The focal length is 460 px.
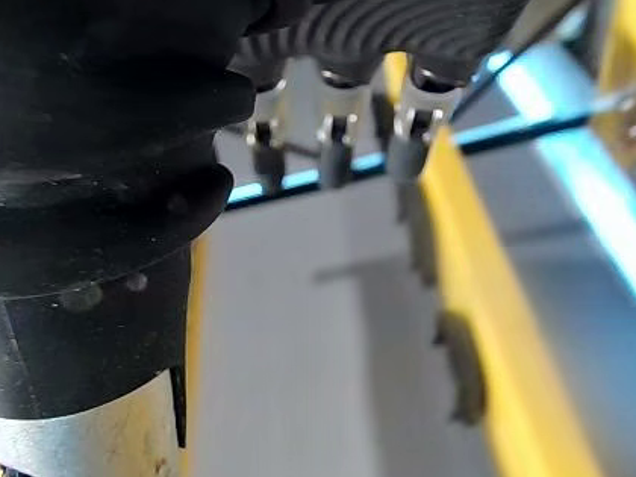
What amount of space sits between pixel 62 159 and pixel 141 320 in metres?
0.030

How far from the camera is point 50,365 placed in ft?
0.220

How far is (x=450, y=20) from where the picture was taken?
10.2cm

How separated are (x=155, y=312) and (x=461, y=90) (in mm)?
127

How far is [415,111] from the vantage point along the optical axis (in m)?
0.171

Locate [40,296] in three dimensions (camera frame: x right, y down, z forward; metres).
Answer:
(-0.038, 0.008, 0.060)

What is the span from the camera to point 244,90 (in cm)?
7.2

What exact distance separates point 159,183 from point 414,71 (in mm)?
109

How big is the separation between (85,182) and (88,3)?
0.022 metres

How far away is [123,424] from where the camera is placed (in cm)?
7.8

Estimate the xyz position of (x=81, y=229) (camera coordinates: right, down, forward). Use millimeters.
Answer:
(-31, -1, 58)

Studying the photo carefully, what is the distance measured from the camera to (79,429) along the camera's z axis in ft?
0.243

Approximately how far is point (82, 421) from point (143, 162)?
1.79 inches

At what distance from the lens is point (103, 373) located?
2.81 inches

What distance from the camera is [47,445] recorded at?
0.242 ft

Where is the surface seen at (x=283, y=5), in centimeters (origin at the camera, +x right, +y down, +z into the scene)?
(-0.5, -3.5, 6.9)

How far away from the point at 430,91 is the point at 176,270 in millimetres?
115

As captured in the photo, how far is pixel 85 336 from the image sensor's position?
0.067 m
